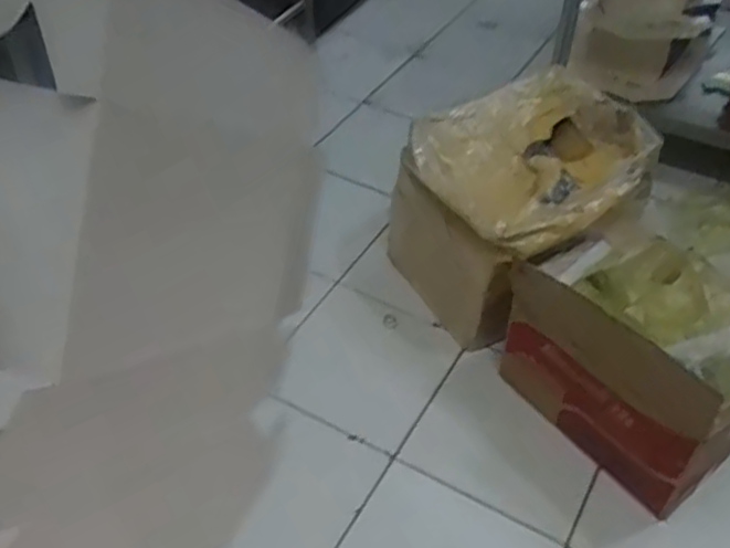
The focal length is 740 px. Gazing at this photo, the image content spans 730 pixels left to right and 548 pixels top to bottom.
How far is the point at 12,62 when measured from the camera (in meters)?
0.28

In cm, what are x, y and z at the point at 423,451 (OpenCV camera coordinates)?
(9.6, 29.0, 121.6)

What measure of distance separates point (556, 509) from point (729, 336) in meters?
0.40

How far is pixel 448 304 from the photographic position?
1.35 metres

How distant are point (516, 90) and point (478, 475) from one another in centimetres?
67.9

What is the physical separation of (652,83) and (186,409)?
146.3cm

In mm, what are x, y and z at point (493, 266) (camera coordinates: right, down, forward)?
(209, -12, 1215)

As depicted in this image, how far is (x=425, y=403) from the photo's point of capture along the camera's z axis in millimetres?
1260

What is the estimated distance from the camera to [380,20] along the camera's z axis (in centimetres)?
178.7

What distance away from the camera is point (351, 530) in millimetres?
1106

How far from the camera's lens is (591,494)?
3.735ft

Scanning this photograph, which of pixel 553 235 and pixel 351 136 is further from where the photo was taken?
pixel 351 136

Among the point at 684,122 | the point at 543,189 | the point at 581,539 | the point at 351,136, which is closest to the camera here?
the point at 581,539

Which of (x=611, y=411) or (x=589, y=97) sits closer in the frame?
(x=611, y=411)

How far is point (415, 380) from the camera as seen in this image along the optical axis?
127.2 cm

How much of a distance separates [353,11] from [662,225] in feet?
3.00

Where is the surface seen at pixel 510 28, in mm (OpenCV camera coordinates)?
(395, -665, 2014)

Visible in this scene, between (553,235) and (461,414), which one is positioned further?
(461,414)

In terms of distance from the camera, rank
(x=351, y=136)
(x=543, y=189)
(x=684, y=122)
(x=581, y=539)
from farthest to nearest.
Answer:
(x=351, y=136)
(x=684, y=122)
(x=543, y=189)
(x=581, y=539)

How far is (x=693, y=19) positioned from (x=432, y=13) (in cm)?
61.3

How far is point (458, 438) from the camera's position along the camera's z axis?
1248 mm

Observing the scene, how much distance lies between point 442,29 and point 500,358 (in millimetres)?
945

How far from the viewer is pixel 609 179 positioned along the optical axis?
1.21 m
